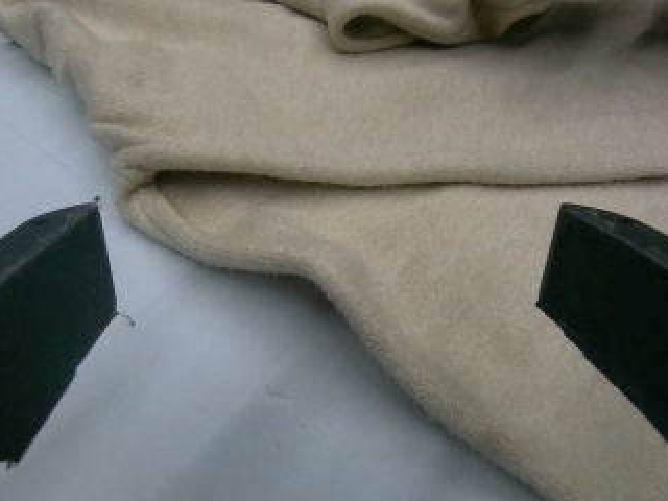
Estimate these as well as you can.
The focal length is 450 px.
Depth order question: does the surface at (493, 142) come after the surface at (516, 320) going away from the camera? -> yes
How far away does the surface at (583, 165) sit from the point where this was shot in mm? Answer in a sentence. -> I'd say 171 mm.
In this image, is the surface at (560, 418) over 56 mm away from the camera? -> yes
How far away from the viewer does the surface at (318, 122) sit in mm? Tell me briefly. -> Roughly 186 mm from the viewpoint.
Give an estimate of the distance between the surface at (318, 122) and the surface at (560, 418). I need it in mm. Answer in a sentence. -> I get 133 mm.
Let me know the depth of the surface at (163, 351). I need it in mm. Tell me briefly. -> Estimated at 130 mm.
